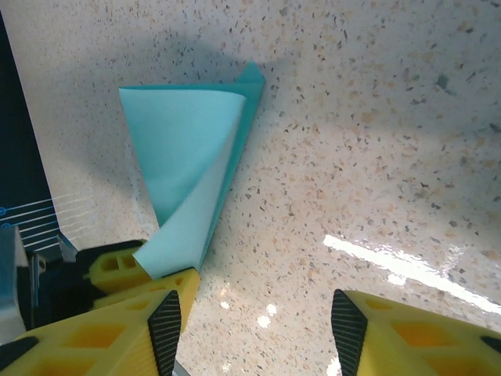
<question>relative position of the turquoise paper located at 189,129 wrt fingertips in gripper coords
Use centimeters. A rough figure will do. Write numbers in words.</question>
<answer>Left: four centimetres, up: three centimetres, forward: ten centimetres</answer>
